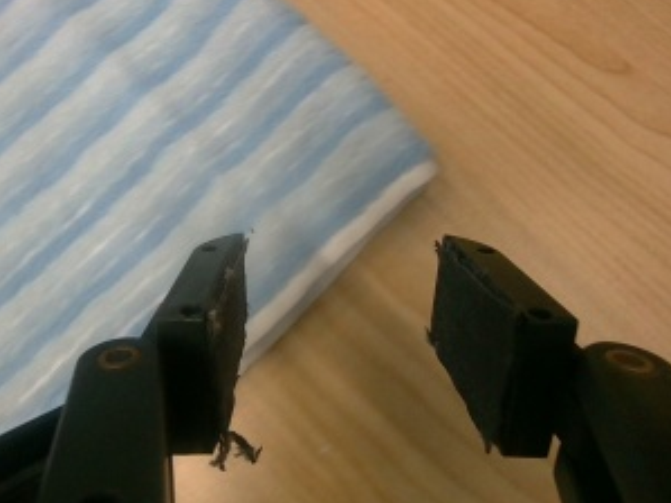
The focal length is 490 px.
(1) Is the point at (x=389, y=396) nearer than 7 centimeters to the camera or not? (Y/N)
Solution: N
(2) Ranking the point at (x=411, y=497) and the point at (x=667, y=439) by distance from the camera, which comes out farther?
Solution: the point at (x=411, y=497)
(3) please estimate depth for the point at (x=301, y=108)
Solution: roughly 16.4 centimeters
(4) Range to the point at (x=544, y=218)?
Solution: roughly 16.8 centimeters
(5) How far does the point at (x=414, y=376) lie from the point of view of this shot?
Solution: roughly 15.6 centimeters
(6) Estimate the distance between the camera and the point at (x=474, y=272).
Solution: roughly 9.0 centimeters
